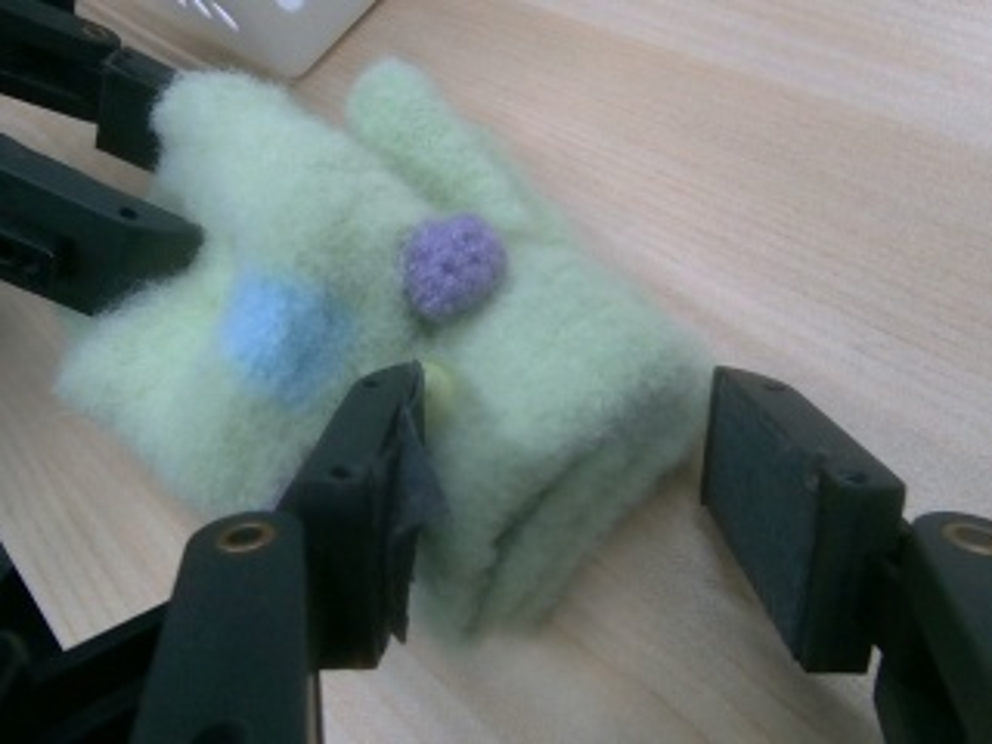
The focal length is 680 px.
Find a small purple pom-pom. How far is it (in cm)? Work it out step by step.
Position in the image: (454, 246)
Opposite edges: (403, 287), (497, 240)
Apparent size = √((497 - 403)² + (287 - 240)²) = 105 px
Physical size ≈ 1.5 cm
Distance = focal length × physical size / apparent size = 680 × 1.5 / 105 = 9.7 cm
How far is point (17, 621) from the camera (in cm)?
23.7
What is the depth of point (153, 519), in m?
0.153
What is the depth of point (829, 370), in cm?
11.8
